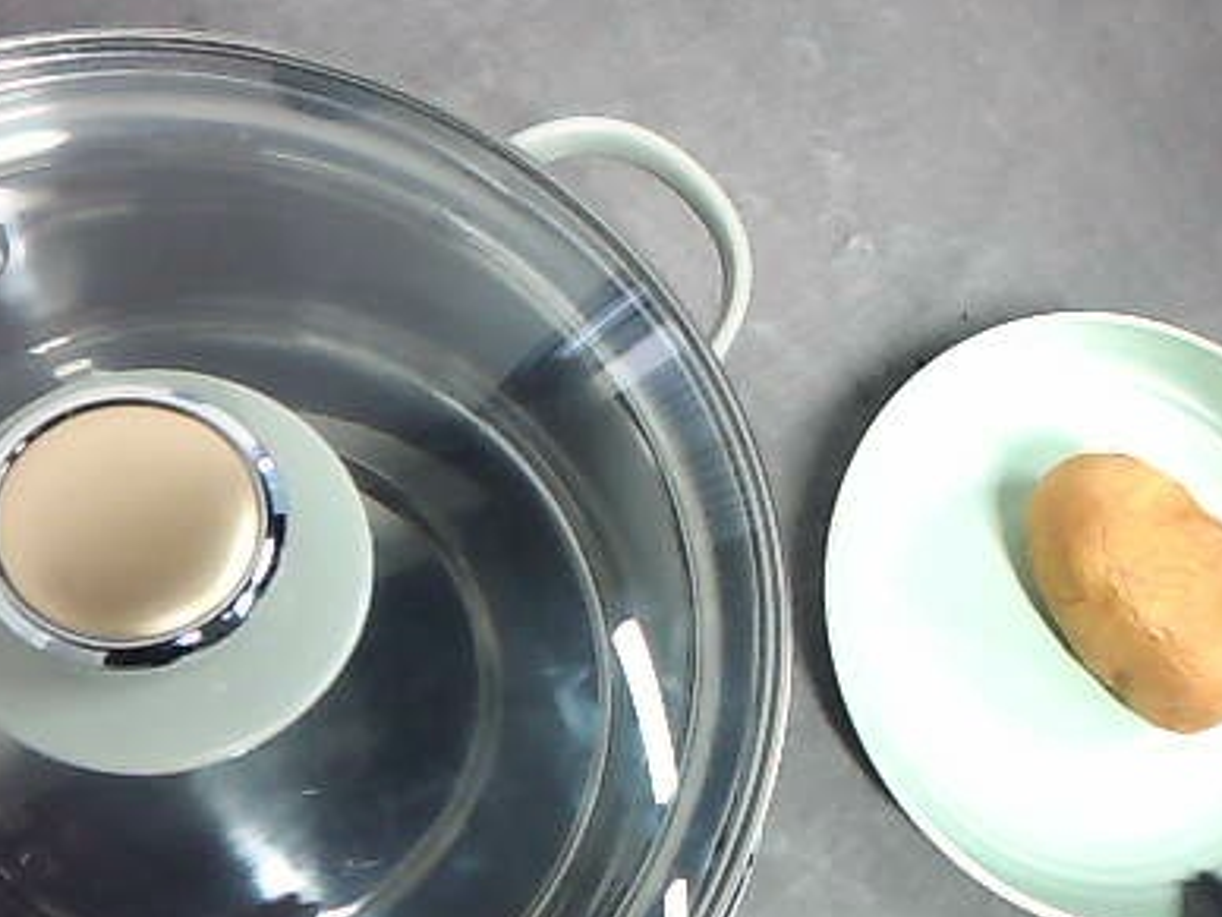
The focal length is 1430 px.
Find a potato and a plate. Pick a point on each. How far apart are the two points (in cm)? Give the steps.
Potato: pixel (1154, 590), depth ≈ 43.3 cm
Plate: pixel (1062, 798), depth ≈ 45.8 cm
Offset across the image ≈ 7.1 cm
Depth offset = 45.8 - 43.3 = 2.5 cm
Distance = √(offset across the image² + depth offset²) = √(7.1² + 2.5²) = 7.5 cm
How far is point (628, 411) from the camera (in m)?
0.328
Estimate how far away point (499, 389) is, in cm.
37.1
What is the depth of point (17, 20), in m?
0.441
